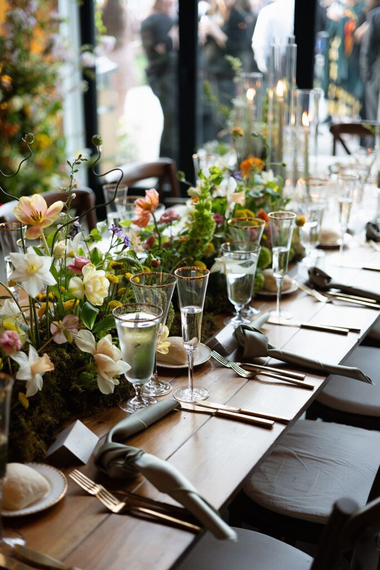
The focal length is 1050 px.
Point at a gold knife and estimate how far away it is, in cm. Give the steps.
Pixel: (228, 416)
Opposite edges: (181, 405), (274, 424)
Size in pixels = √((274 − 181)² + (424 − 405)²) = 95 px
Physical size ≈ 14.6 cm
Depth = focal length × physical size ÷ size in pixels = 1050 × 14.6 ÷ 95 = 161.4 cm
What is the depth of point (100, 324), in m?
1.700
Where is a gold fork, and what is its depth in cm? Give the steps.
Pixel: (127, 506)
Opposite edges: (69, 476), (197, 531)
Size in pixels = √((197 − 69)² + (531 − 476)²) = 139 px
Physical size ≈ 18.9 cm
Depth = focal length × physical size ÷ size in pixels = 1050 × 18.9 ÷ 139 = 142.8 cm
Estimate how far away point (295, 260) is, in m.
2.433
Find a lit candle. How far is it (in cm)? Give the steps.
Pixel: (281, 115)
Opposite edges: (281, 79), (281, 162)
Size in pixels = 162 − 79 = 83 px
Physical size ≈ 21.2 cm
Depth = focal length × physical size ÷ size in pixels = 1050 × 21.2 ÷ 83 = 268.2 cm
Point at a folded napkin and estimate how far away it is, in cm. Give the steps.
Pixel: (157, 467)
Opposite edges: (114, 426), (236, 539)
Size in pixels = √((236 − 114)² + (539 − 426)²) = 166 px
Physical size ≈ 22.8 cm
Depth = focal length × physical size ÷ size in pixels = 1050 × 22.8 ÷ 166 = 144.2 cm
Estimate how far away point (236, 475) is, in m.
1.473
